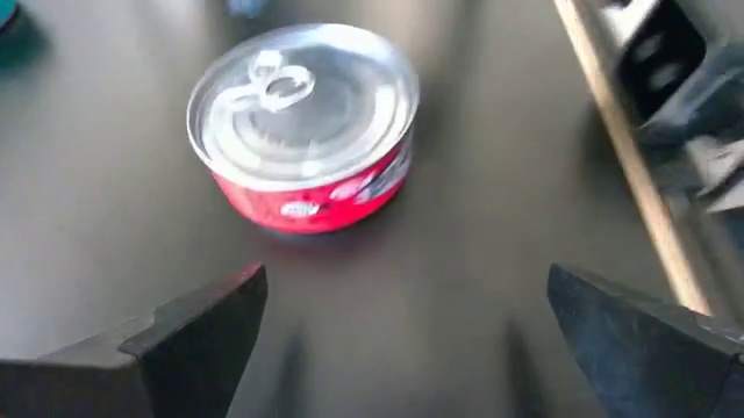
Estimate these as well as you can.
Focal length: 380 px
- What is the full left/right, up/down, forward/back move of the jaws toward the lid at pixel 303,103? Use m.
- 0.034 meters left, 0.047 meters up and 0.035 meters forward
